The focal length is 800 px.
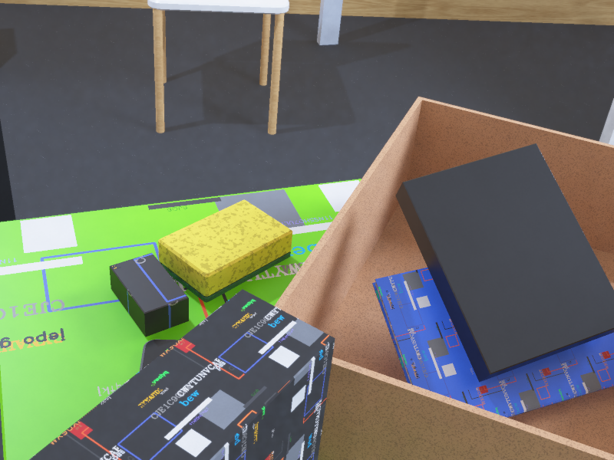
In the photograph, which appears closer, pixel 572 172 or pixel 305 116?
pixel 572 172

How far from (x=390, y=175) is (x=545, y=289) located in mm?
203

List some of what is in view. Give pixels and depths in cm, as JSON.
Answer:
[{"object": "sponge", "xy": [225, 249], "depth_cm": 73.5}, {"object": "box", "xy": [508, 260], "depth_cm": 64.5}]

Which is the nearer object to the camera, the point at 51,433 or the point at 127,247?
the point at 51,433

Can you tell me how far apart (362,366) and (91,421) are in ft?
1.157

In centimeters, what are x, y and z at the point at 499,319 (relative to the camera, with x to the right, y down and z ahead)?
(14.9, 6.9, 62.4)

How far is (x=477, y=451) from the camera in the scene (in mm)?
498

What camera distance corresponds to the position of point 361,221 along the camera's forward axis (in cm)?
71.0

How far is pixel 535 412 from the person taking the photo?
25.39 inches

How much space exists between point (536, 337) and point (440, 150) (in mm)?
282

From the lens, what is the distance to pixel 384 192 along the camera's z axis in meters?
0.776

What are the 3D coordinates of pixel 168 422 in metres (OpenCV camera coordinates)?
(-0.061, 0.084, 0.351)

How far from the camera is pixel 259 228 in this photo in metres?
0.766

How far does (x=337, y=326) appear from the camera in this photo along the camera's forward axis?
27.82 inches

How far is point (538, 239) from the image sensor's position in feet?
2.151

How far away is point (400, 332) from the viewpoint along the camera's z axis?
635mm

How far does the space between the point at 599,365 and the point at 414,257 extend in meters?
0.210

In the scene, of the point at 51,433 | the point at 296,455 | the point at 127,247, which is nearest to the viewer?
the point at 296,455
